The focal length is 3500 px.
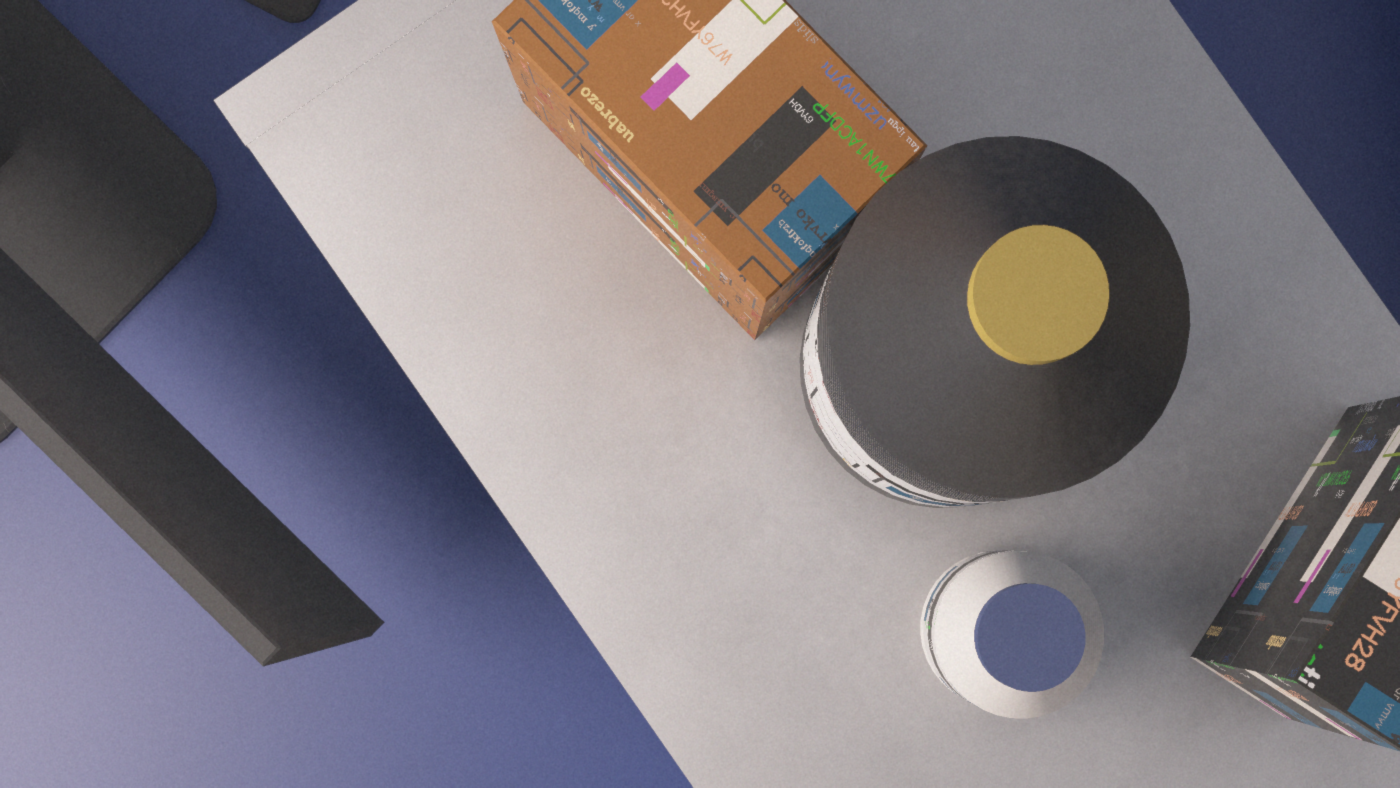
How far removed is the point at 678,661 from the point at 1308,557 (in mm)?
205

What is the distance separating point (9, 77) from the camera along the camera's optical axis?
1.51 metres

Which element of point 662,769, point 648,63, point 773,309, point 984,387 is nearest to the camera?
point 984,387

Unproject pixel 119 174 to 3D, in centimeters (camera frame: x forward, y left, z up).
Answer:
(150.5, 25.0, 9.4)

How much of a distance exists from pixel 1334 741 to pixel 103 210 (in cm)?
65.0

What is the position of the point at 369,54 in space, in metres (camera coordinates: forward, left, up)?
(1.084, 0.102, 0.105)

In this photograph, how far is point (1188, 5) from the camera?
1519mm

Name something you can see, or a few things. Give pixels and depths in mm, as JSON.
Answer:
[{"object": "box", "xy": [714, 132], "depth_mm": 914}]

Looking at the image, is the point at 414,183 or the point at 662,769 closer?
the point at 414,183

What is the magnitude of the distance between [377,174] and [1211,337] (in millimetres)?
263

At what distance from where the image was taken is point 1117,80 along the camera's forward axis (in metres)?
1.08

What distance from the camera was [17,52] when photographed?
1.51m

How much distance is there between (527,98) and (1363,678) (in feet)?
1.04

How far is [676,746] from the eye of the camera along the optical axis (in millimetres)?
1075

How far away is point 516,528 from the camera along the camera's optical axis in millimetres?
1078

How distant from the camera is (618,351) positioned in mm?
1081

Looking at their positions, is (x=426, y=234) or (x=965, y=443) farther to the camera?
(x=426, y=234)

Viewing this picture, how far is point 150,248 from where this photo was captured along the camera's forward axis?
1.50 meters
